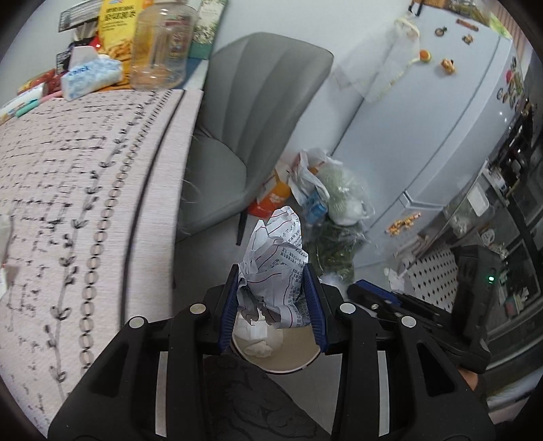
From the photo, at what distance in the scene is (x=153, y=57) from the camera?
0.809 feet

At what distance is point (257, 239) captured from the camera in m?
0.113

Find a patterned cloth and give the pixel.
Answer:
[68, 176]

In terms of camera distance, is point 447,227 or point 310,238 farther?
point 447,227

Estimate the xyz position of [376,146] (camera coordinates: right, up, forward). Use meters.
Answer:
(0.464, 0.316, 0.801)

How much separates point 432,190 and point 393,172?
18.1cm

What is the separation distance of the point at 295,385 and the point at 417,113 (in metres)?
1.210

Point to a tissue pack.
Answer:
[90,76]

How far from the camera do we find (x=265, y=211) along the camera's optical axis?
110.9cm

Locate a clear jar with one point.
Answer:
(163,44)

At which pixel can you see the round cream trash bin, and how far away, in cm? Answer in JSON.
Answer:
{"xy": [299, 365], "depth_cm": 38.7}

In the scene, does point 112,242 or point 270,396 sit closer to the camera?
point 112,242

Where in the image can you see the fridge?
[441, 119]

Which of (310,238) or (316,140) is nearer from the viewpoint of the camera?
(310,238)

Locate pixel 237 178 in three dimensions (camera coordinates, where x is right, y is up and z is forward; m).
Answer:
(-0.108, 0.122, 0.647)

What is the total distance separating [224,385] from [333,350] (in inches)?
10.56

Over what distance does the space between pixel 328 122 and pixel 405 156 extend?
441mm

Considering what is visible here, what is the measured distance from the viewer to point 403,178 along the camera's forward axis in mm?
689

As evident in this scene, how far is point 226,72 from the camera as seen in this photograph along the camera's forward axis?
0.593 meters

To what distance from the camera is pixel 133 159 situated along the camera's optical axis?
18.2 cm

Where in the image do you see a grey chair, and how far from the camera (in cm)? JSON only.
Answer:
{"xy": [244, 119], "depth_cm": 66.0}

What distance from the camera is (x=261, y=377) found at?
0.267 meters

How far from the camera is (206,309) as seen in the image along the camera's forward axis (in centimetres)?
7.4
